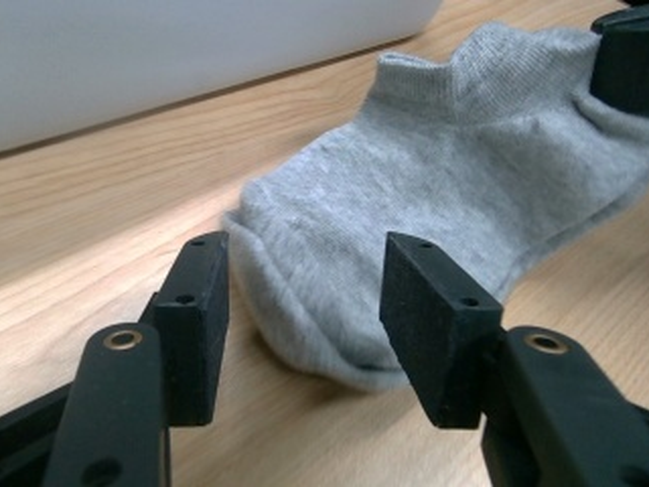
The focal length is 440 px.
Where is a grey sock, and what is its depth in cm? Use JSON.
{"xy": [483, 161], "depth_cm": 14.1}
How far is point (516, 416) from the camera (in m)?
0.063
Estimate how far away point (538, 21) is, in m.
0.297
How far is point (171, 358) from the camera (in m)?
0.073
